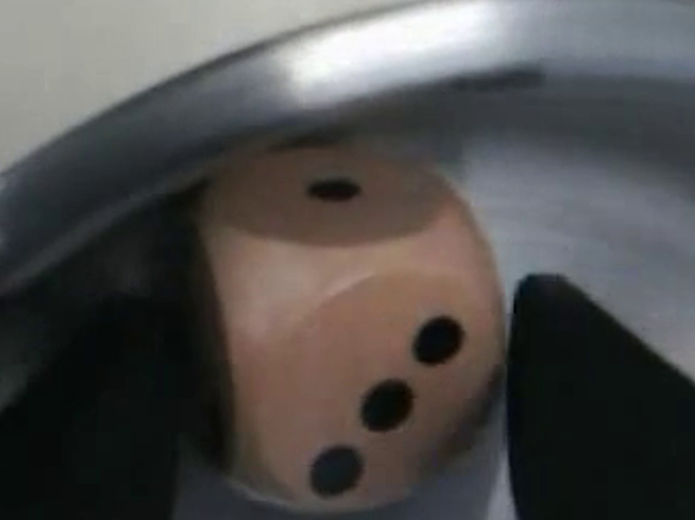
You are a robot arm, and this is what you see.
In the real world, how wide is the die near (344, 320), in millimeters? My estimate is 31 millimeters.
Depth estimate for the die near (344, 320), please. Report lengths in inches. Somewhere near 3.9 inches.
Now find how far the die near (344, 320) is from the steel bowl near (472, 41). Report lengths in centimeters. 2.9 centimeters or so.
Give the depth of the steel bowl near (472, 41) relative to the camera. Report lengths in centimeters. Depth: 10.0 centimeters.
